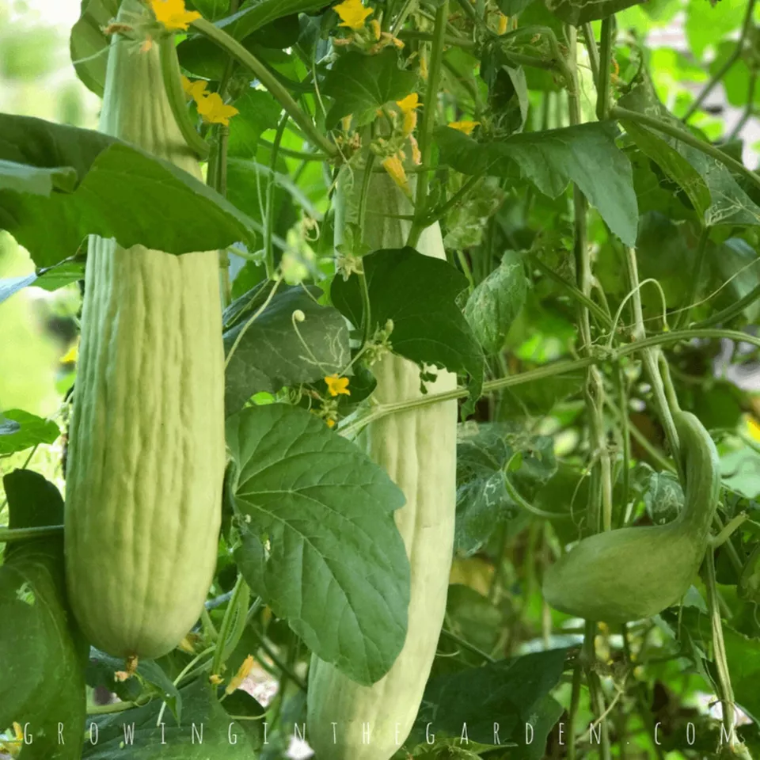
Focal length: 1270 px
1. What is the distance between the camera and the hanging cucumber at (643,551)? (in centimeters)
73.3 cm
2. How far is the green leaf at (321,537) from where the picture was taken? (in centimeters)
65.1 cm
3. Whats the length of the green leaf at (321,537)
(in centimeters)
15.3 cm
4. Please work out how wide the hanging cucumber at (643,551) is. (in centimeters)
5.2 cm
